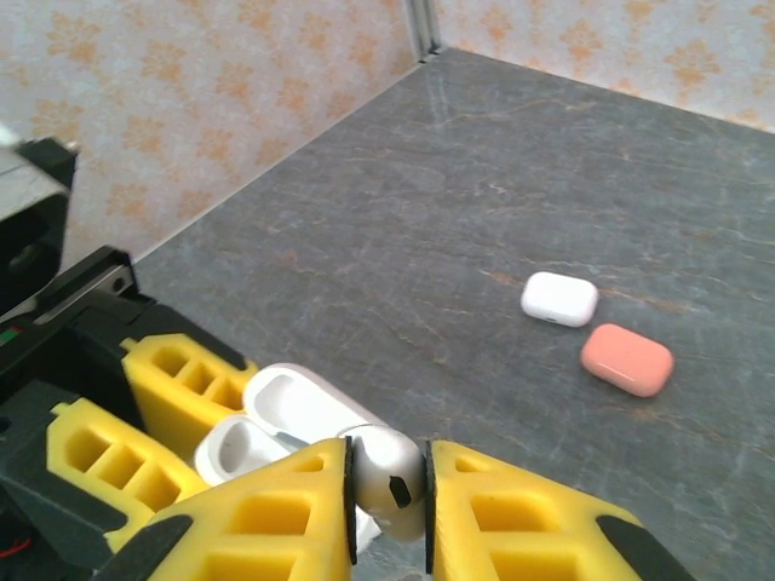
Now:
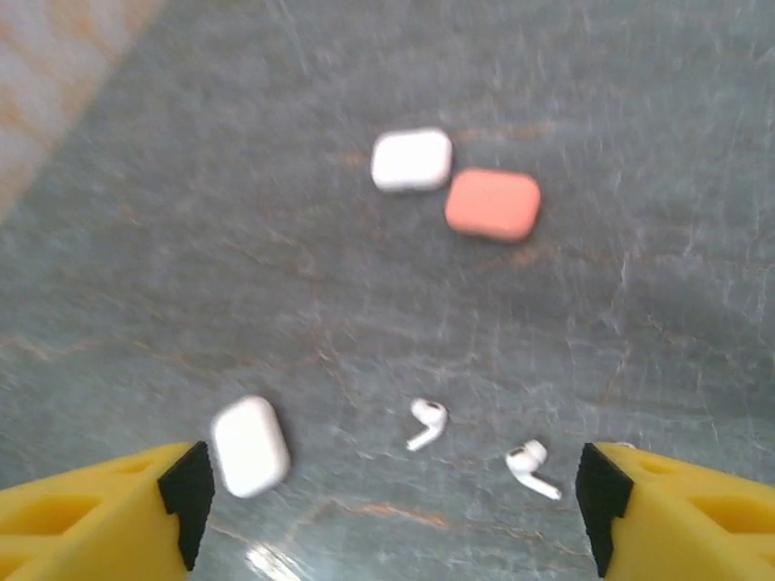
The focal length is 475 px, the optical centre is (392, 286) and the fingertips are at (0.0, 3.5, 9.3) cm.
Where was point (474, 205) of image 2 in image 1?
[609, 353]
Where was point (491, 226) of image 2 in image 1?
[621, 377]
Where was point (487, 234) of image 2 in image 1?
[616, 382]
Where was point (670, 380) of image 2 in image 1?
[771, 577]
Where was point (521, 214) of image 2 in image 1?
[651, 376]
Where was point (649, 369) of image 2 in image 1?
[753, 560]
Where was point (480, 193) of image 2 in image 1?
[617, 345]
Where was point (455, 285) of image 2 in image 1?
[576, 417]
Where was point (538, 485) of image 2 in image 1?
out of view
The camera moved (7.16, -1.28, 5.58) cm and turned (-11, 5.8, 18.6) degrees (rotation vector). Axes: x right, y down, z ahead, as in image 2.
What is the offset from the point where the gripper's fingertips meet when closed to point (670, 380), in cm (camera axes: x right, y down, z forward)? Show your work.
In image 1: (771, 577)
Lens distortion: too large to triangulate
Depth ≈ 25.5 cm
Right of the camera ≈ 15.1 cm
Down from the camera ≈ 5.1 cm
Offset = (right, down, depth) − fingertips = (15.1, 5.1, 25.5) − (0.0, 3.5, 9.3) = (15.1, 1.6, 16.2) cm
Is that point where the fingertips would close? no
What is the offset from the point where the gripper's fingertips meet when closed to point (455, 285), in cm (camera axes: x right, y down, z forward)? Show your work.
In image 1: (576, 417)
Lens distortion: small
Without the rotation = (576, 417) rotated by (11, -5.8, -18.6) degrees = (536, 268)
Shift in x = 536 − 455 = 81 px
Pixels from centre = 536 − 392 = 144 px
Depth = (focal length × move right − pixels from centre × move ahead) ÷ shift = (475 × 7.16 − 144 × 5.58) ÷ 81 = (3401 − 803.52) ÷ 81 = 2597.48 ÷ 81 = 32.1 cm
Right of the camera = (x − centre x) × depth ÷ focal length = (455 − 392) × 32.1 ÷ 475 = 4.3 cm
Down from the camera = (y − centre y) × depth ÷ focal length = (285 − 286) × 32.1 ÷ 475 = -0.1 cm
Offset = (right, down, depth) − fingertips = (4.3, -0.1, 32.1) − (0.0, 3.5, 9.3) = (4.3, -3.6, 22.8) cm
Is that point where the fingertips would close? no
